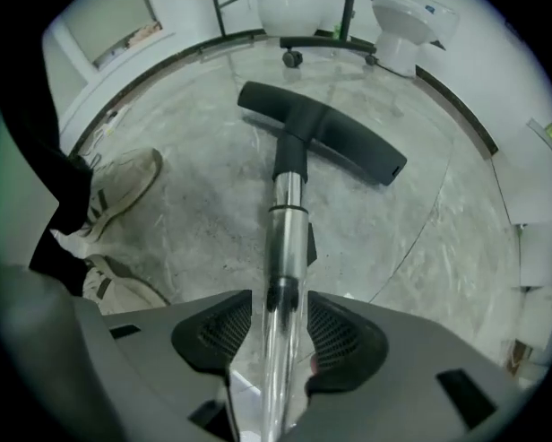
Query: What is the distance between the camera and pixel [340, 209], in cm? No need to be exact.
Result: roughly 15 cm
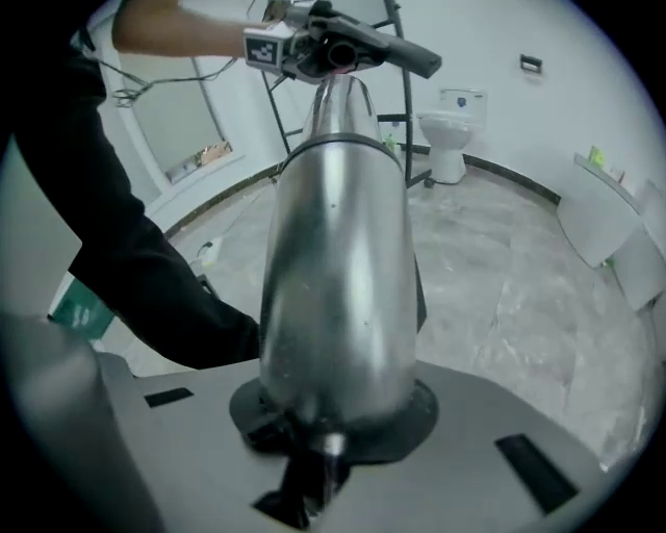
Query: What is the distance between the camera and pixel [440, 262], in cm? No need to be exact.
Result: roughly 47 cm
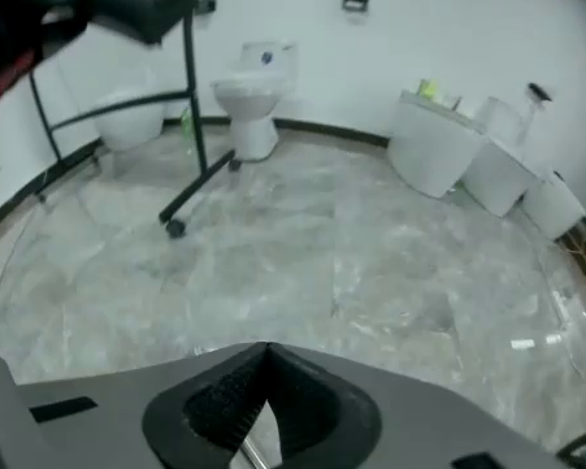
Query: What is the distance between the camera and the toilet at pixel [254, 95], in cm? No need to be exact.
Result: roughly 80 cm
